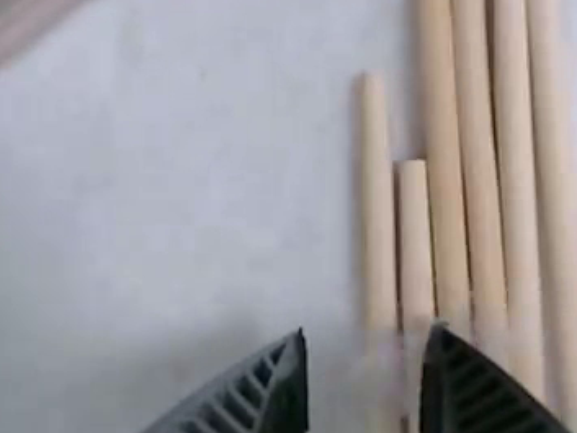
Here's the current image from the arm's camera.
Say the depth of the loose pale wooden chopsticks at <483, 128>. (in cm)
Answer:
13.6
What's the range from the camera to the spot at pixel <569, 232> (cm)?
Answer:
13.5
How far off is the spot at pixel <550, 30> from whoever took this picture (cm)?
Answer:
13.4
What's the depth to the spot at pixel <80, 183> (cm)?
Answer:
15.0
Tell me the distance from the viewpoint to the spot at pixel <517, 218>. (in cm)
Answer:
13.6
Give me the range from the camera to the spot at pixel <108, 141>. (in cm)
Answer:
14.8
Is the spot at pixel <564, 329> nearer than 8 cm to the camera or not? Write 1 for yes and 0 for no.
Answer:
0
